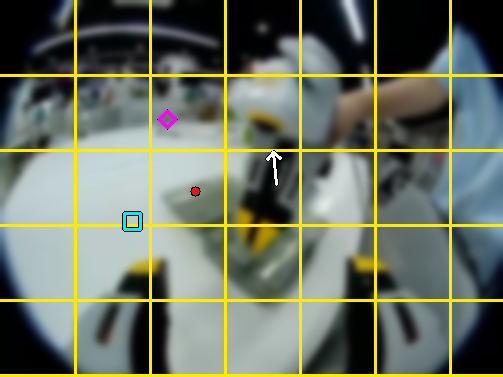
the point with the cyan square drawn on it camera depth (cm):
21
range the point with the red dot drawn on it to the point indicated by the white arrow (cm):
19
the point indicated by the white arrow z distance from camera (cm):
16
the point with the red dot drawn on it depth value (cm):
29
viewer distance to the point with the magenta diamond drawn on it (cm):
67
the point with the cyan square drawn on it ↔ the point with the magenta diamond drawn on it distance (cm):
64
